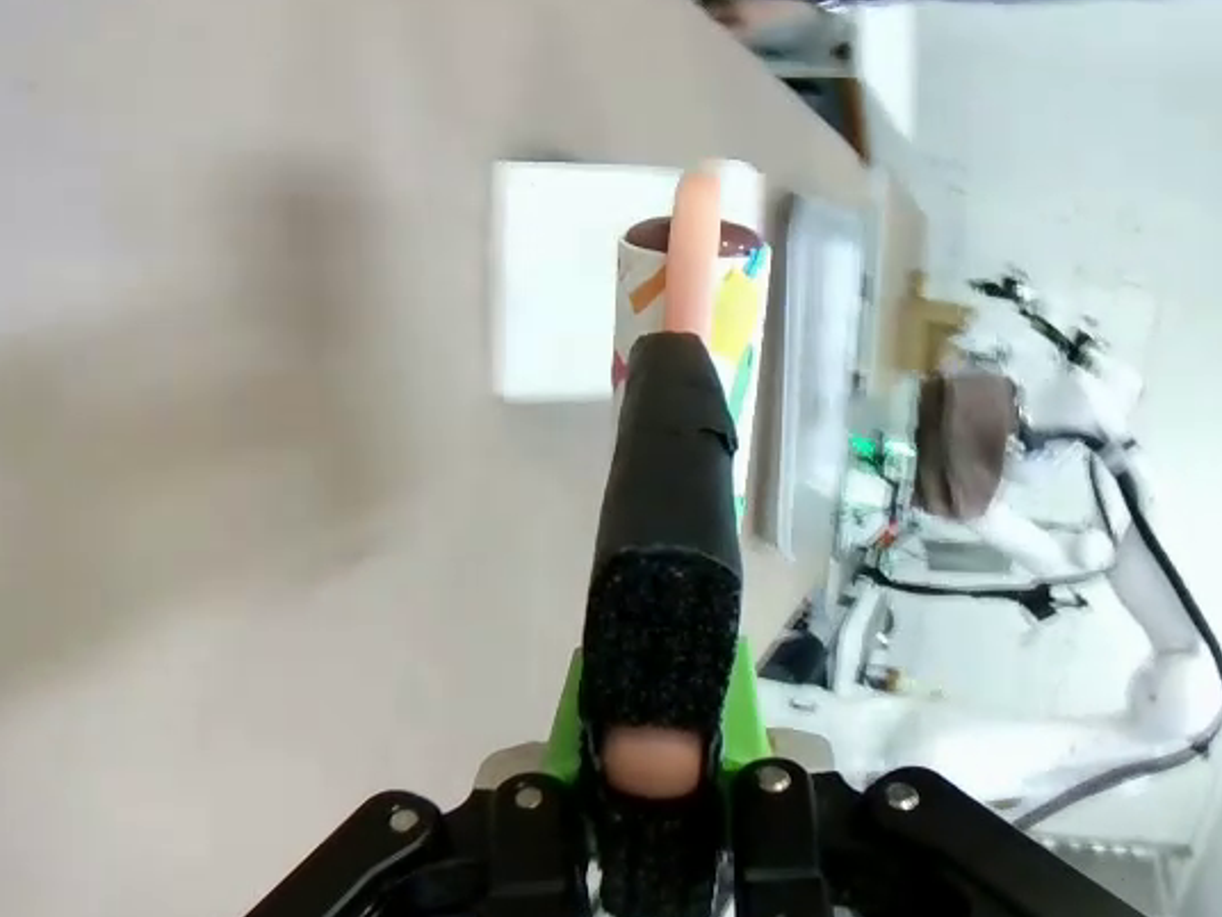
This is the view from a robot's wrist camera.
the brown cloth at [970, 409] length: 0.14 m
